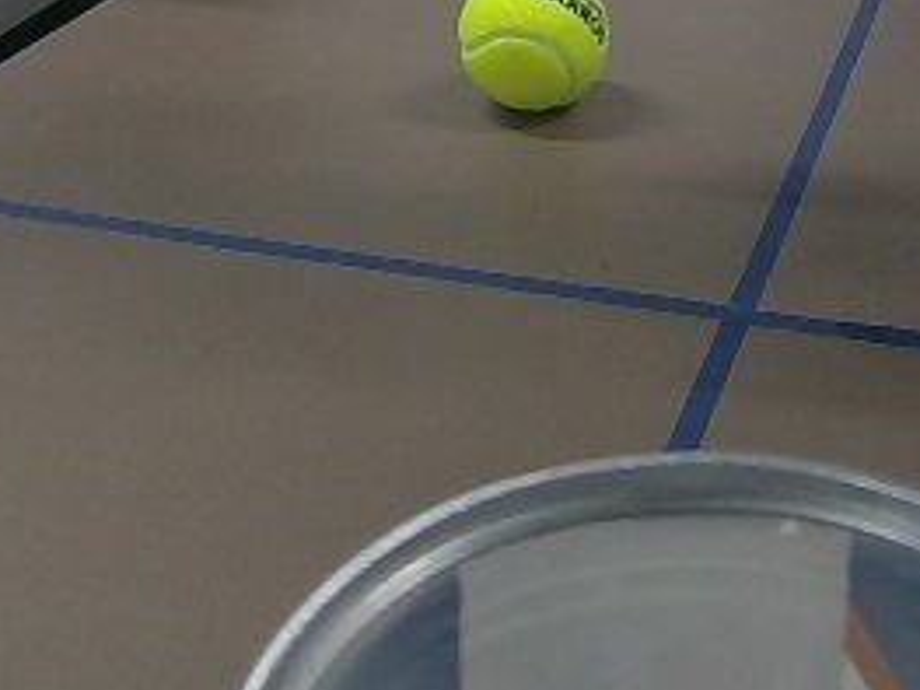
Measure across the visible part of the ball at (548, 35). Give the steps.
Actual size: about 6.6 cm
Edges: (460, 35), (606, 35)
Apparent size = 606 - 460 = 146 px
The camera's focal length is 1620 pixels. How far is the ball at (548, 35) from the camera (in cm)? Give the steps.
Distance from the camera = focal length * actual size / apparent size = 1620 * 6.6 / 146 = 73.2 cm
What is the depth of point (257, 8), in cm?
86.6
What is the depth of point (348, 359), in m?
0.561
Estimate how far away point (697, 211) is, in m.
0.658
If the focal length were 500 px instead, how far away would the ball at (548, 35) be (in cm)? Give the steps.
Distance from the camera = focal length * actual size / apparent size = 500 * 6.6 / 146 = 22.6 cm
